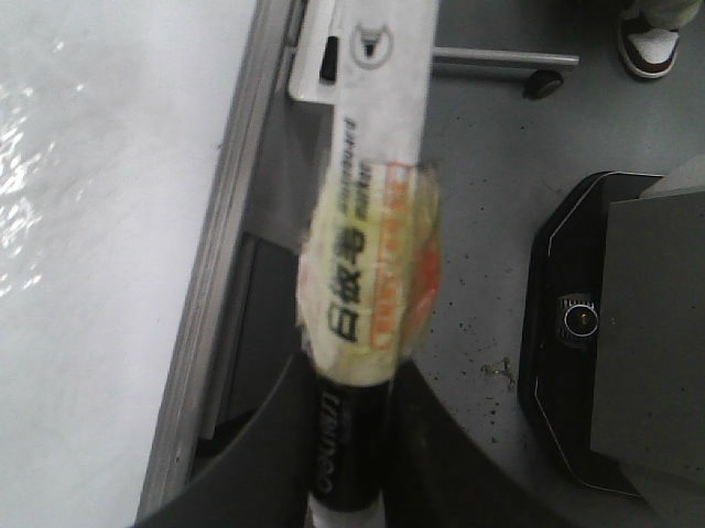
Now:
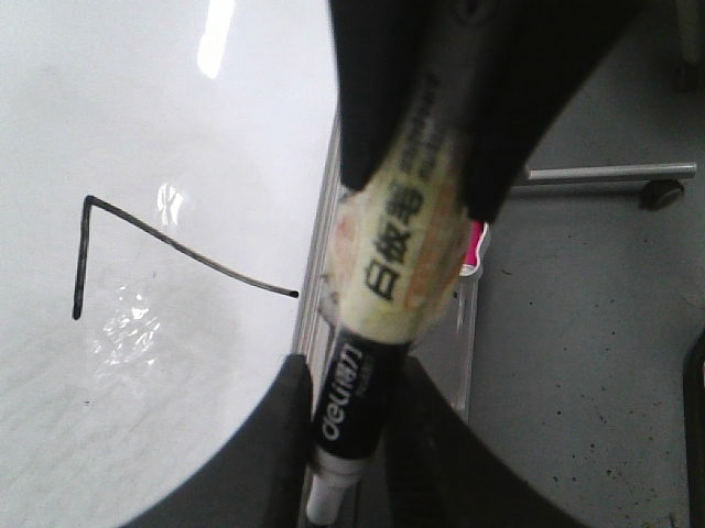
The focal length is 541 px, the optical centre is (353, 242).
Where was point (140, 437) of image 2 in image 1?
[68, 197]
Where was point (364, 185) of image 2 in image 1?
moved
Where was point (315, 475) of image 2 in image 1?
moved
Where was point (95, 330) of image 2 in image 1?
[14, 79]
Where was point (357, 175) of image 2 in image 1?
moved
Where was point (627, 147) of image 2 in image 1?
[521, 36]
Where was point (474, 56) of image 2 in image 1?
moved
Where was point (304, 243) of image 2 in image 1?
[239, 32]
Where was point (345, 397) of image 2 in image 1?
moved
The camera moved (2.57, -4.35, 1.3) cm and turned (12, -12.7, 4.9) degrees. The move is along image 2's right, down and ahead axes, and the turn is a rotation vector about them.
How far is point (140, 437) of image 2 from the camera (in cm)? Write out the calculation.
Match in image 1: (68, 197)
Lens distortion: small
With the camera's turn undone = (68, 197) rotated by (-12, 12.7, -4.9) degrees = (208, 328)
Shift in y = 328 - 437 = -109 px
Pixels from centre = 328 - 242 = 86 px
Depth = (focal length × move down - pixels from centre × move ahead) / shift = (541 × (-4.35) - 86 × 1.3) / (-109) = (-2353.35 - 111.8) / (-109) = -2465.15 / (-109) = 22.6 cm
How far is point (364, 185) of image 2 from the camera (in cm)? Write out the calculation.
Match in image 1: it moved, so can't triangulate
Depth by eye ≈ 9.6 cm
